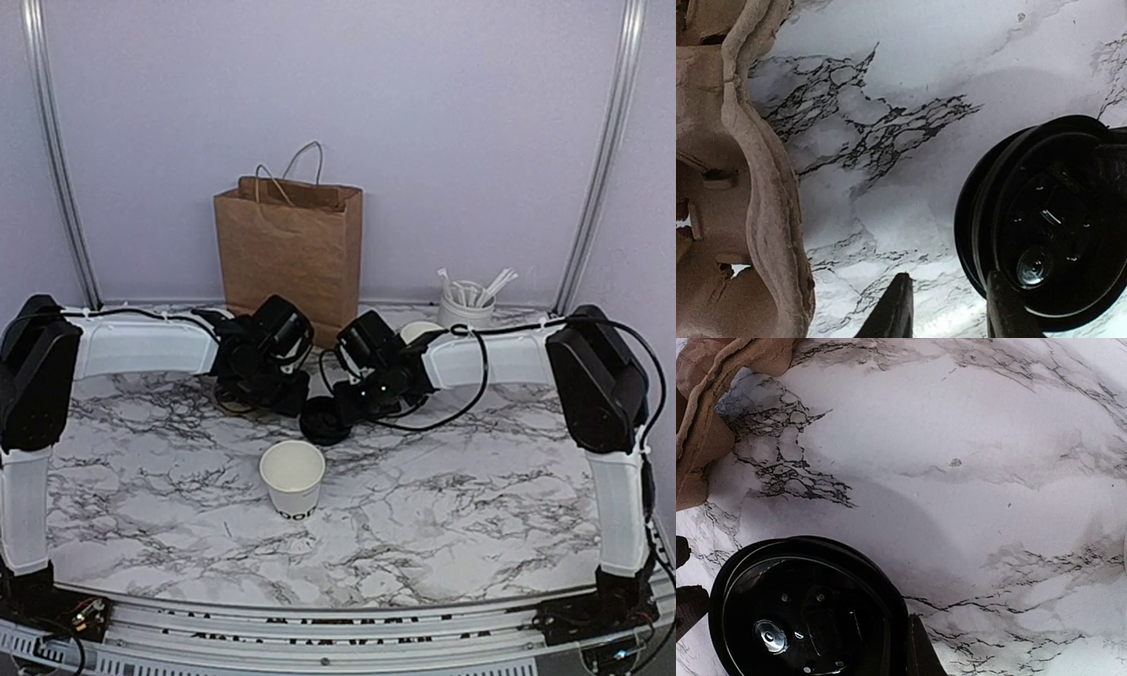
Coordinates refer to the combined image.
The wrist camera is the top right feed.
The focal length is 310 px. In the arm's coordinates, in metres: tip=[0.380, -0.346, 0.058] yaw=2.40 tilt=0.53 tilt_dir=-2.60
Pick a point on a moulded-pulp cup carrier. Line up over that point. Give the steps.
Moulded-pulp cup carrier: at (714, 128)
Where the gripper would land: (933, 244)
Error right in the image ≈ -0.083 m
Error up in the image ≈ 0.052 m
Image right, in the arm's axes = (cos(yaw), sin(yaw)) = (cos(2.40), sin(2.40)) = (-0.737, 0.675)
Image up, in the arm's axes = (-sin(yaw), cos(yaw)) = (-0.675, -0.737)
Move = error right × image right + error up × image up = -0.083 × (-0.737, 0.675) + 0.052 × (-0.675, -0.737) = (0.026, -0.094) m
Goal = tip + move = (0.380, -0.346) + (0.026, -0.094) = (0.406, -0.440) m
Length of the move = √(0.026² + (-0.094)²) = 0.098 m
Lined up before the move (within 0.02 m)? 0.098 ≥ 0.02, so no
